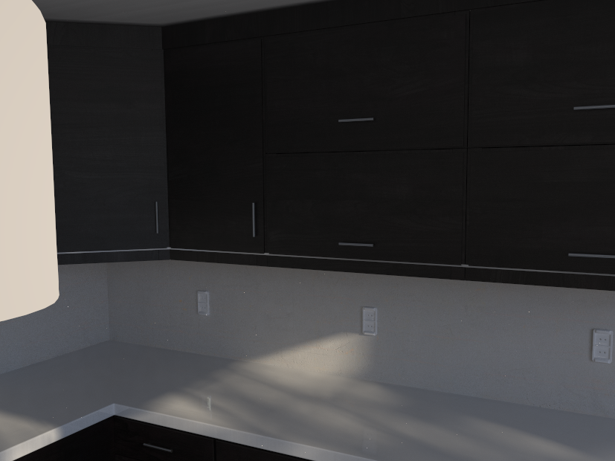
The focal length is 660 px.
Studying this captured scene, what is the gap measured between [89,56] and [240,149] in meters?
0.68

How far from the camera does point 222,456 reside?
215 centimetres

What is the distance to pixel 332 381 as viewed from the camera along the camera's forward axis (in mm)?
2600

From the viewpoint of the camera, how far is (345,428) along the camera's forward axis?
6.97ft

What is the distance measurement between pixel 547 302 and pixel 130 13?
178 cm

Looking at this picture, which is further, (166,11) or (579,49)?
(166,11)

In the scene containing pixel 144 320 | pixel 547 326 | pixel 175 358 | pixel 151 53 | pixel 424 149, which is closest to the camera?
pixel 424 149

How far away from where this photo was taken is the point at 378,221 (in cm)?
219

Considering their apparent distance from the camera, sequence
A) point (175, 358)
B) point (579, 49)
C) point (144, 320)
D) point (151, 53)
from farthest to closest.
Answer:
point (144, 320), point (175, 358), point (151, 53), point (579, 49)

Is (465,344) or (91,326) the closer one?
(465,344)

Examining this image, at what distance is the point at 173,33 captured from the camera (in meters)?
2.51

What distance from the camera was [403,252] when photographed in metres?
2.16

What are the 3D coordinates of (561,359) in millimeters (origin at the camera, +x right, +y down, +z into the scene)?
(866, 442, 2278)

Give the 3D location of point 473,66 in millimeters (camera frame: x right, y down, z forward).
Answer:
(496, -491, 2007)

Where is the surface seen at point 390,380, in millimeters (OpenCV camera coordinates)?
(324, 585, 2573)

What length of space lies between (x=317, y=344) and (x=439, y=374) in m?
0.51

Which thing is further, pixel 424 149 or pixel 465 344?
pixel 465 344

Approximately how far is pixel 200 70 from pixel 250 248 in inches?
27.3

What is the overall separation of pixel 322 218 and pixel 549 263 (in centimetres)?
75

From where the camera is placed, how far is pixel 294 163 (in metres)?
2.31

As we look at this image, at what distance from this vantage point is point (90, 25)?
2455 mm

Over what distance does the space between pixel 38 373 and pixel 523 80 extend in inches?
85.4

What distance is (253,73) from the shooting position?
7.75 ft
